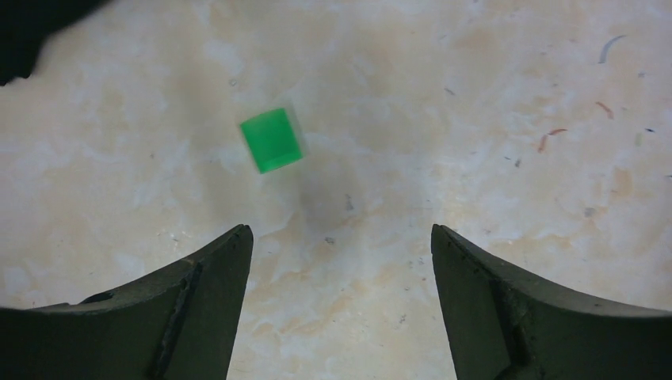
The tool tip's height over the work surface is 5.9 centimeters.
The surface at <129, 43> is 0.0 centimeters above the work surface.
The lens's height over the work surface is 20.7 centimeters.
